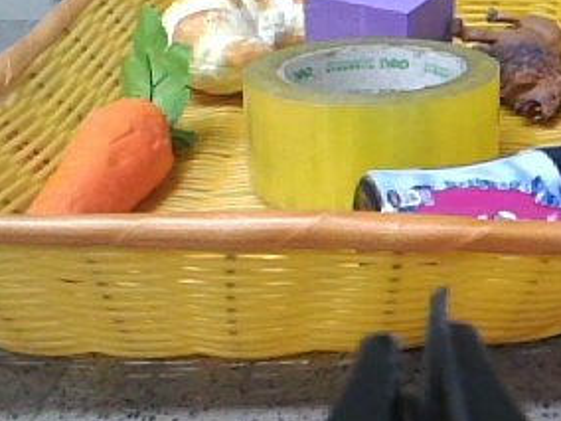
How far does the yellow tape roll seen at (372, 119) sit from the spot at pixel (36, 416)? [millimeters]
154 millimeters
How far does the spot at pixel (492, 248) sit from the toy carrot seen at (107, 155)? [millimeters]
193 millimeters
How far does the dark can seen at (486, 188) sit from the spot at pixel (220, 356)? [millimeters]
102 millimeters
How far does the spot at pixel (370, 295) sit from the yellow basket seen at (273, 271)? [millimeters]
29 millimeters
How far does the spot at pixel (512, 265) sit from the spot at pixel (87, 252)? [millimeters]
115 millimeters
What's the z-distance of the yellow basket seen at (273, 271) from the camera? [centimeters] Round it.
27 centimeters
